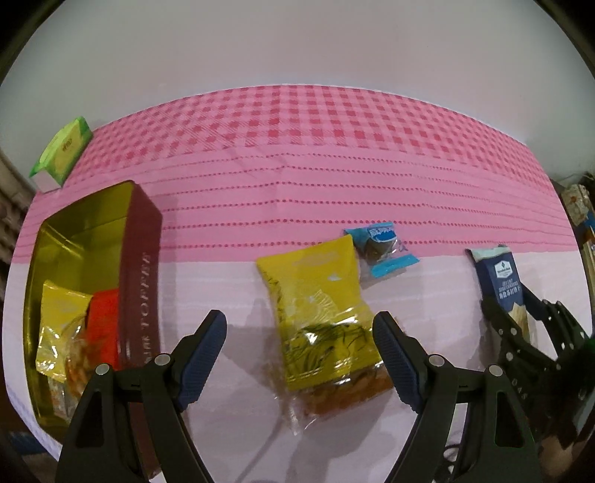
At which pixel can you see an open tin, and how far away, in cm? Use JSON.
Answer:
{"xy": [143, 268], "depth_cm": 14.6}

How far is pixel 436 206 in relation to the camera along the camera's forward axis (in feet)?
0.66

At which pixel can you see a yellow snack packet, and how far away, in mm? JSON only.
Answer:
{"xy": [316, 297], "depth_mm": 135}

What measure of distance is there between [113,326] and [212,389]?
3.55 inches

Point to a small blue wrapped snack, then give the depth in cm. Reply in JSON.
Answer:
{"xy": [383, 249], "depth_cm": 15.7}

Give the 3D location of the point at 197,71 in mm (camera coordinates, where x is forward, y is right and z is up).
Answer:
(252, -160, 285)

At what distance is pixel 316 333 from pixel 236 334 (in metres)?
0.06

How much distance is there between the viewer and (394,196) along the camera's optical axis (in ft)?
0.67

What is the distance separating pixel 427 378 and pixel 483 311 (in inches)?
6.24

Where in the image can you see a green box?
(63,152)

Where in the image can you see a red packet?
(104, 323)

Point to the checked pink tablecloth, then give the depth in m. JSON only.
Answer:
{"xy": [298, 167], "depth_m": 0.215}

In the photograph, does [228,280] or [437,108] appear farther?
[437,108]

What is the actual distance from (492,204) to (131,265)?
38.3cm

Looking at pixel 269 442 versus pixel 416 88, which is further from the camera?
pixel 416 88

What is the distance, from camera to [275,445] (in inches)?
4.65

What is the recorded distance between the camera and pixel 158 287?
0.16 metres

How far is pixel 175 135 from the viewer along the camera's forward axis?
0.798 feet

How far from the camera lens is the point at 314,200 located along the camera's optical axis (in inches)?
7.85

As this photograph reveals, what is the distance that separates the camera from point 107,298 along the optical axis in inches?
5.91

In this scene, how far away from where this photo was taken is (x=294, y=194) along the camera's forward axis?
201 millimetres

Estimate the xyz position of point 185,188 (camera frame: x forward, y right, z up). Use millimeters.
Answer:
(205, -113, 63)

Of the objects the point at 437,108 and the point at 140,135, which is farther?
the point at 437,108
